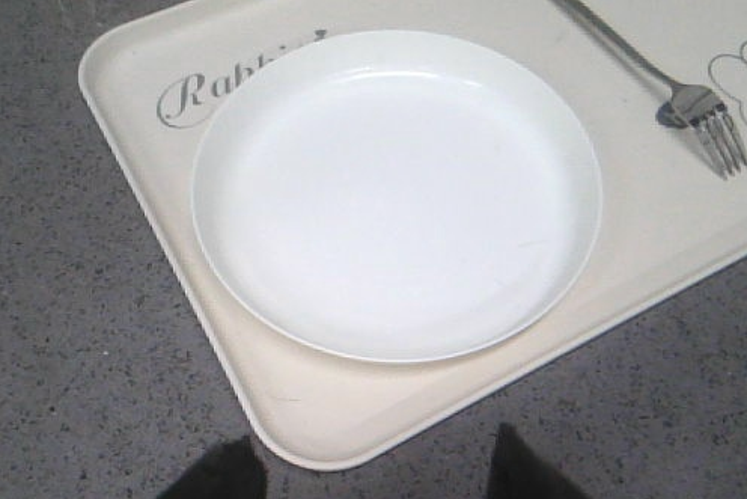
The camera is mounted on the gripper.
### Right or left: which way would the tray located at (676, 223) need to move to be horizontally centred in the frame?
Left

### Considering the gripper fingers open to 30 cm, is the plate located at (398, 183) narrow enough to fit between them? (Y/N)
Y

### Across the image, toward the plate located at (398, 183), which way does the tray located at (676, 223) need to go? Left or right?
Left

